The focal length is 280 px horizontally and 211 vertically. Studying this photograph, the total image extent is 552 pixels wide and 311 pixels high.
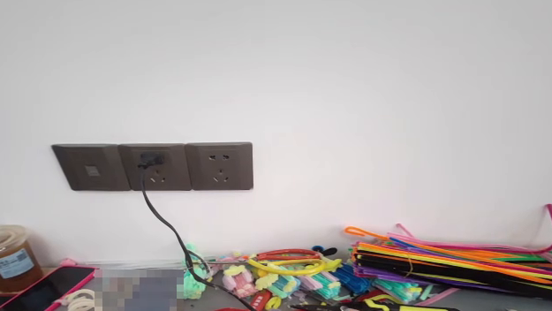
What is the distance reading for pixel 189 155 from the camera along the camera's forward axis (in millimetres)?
354

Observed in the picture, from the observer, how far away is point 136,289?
0.329 m

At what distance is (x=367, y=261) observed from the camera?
320 millimetres

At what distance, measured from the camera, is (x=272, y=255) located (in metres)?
0.404

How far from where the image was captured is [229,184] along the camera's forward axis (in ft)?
1.210

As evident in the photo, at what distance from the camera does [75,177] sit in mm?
348

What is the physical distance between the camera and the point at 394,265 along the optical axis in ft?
1.063

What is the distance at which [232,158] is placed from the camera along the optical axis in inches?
14.09

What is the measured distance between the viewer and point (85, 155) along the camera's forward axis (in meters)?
0.346

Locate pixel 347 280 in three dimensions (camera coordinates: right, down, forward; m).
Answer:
(0.100, 0.222, 0.342)
